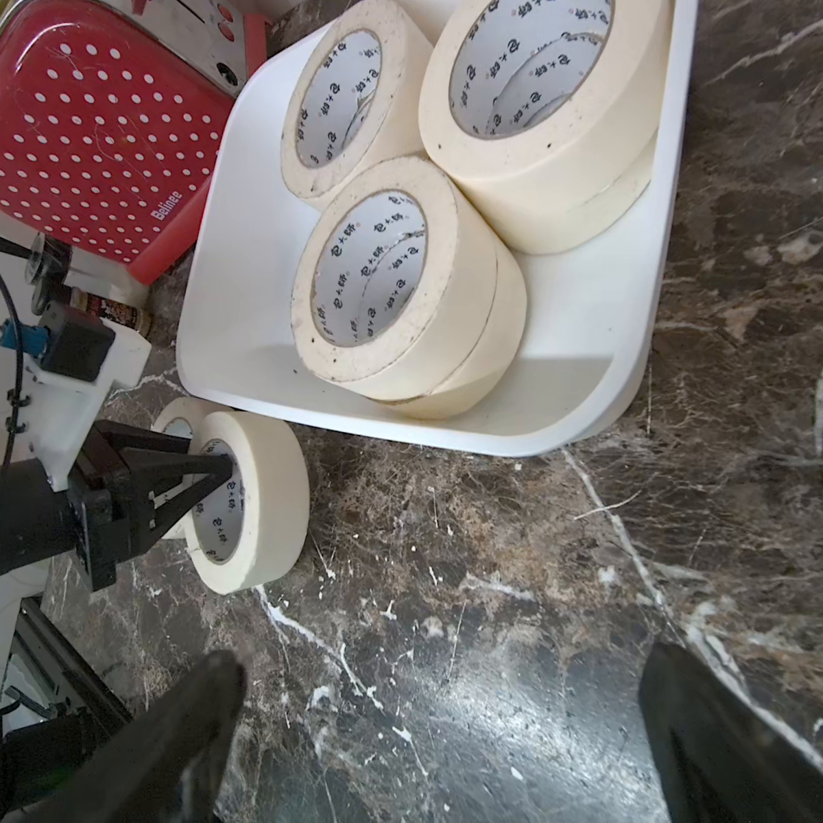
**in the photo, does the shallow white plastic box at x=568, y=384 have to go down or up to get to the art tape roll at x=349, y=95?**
up

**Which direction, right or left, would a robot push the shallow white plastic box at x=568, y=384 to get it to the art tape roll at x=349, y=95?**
left

